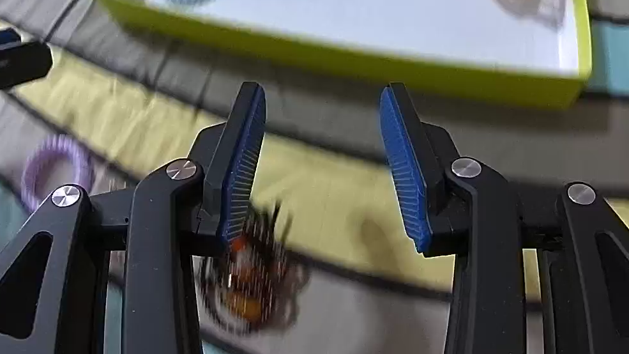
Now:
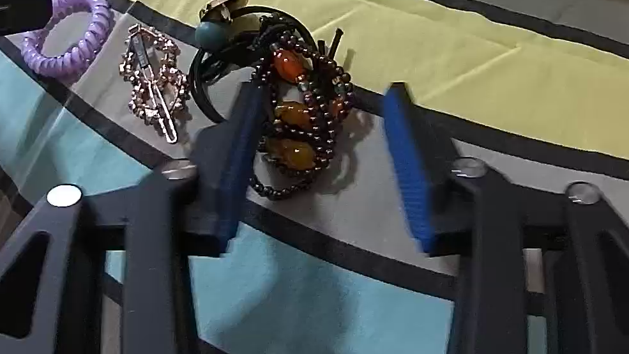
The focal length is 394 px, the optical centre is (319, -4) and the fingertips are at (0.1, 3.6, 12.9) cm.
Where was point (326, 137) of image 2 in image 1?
[268, 295]
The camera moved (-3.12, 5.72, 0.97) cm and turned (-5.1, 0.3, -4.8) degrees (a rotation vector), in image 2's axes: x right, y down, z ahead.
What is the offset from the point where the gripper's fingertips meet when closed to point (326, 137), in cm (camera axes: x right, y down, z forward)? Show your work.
Same point in image 1: (268, 295)
Lens distortion: too large to triangulate
Estimated depth ≈ 11.6 cm
Right of the camera = (x − centre x) × depth / focal length = (326 − 319) × 11.6 / 394 = 0.2 cm
Down from the camera = (y − centre y) × depth / focal length = (137 − (-4)) × 11.6 / 394 = 4.2 cm
From the fingertips = (right, down, depth) − fingertips = (0.2, 4.2, 11.6) − (0.1, 3.6, 12.9) = (0.1, 0.6, -1.3) cm
Between the fingers? yes
